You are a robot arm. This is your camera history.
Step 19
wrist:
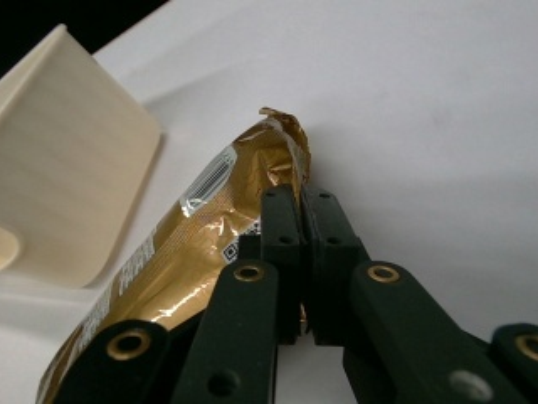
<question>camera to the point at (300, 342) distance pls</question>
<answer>about 4.9 inches</answer>
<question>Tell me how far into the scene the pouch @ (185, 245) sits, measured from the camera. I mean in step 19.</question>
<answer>about 5.4 inches</answer>
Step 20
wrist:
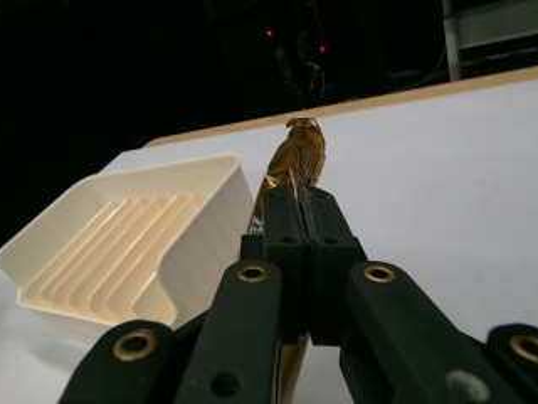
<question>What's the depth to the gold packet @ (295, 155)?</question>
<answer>about 5.7 inches</answer>
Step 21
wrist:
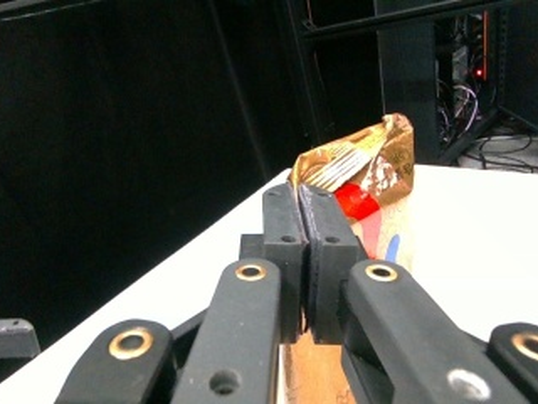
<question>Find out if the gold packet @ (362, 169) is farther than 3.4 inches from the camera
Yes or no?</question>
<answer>yes</answer>
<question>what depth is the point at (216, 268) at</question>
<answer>about 15.8 inches</answer>
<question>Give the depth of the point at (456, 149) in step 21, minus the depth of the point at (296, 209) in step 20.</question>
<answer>57.6 inches</answer>
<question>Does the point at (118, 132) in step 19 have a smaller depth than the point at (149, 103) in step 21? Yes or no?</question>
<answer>yes</answer>
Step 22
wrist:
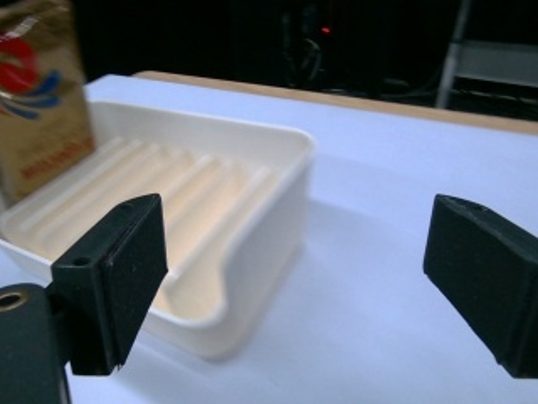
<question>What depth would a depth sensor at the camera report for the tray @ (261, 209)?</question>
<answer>about 7.4 inches</answer>
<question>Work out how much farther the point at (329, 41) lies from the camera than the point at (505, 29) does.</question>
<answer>about 21.1 inches</answer>
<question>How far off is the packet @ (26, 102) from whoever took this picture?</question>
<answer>about 9.5 inches</answer>
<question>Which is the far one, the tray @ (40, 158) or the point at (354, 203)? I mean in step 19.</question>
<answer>the tray @ (40, 158)</answer>
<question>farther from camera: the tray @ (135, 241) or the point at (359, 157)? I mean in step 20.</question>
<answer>the point at (359, 157)</answer>
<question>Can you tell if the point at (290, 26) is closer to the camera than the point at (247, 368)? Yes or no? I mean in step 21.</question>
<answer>no</answer>
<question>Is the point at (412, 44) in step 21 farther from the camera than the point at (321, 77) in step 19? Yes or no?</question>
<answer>yes</answer>
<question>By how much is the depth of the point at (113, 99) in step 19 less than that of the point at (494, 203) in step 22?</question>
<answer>3.5 inches</answer>
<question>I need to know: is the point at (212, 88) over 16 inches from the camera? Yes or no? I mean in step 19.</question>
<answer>no</answer>
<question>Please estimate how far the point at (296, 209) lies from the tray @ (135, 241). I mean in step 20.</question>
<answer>about 9.3 inches</answer>
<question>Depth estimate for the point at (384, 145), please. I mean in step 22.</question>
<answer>about 15.7 inches</answer>
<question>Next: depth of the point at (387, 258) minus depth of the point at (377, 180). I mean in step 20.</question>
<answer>about -3.0 inches</answer>
